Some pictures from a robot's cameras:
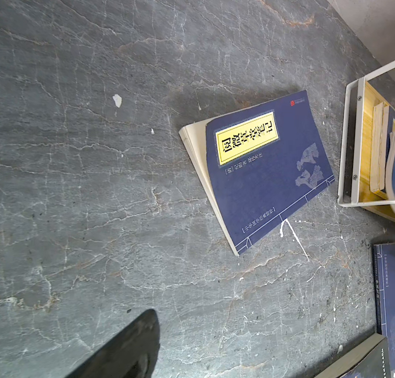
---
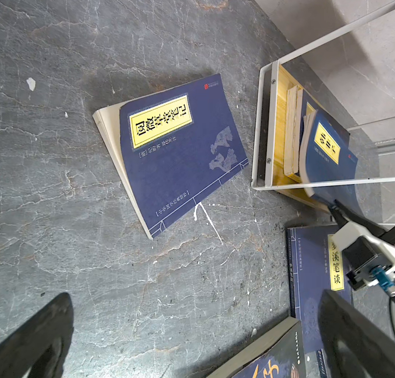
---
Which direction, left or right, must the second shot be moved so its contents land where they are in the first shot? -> right
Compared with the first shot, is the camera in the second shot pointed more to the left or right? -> right
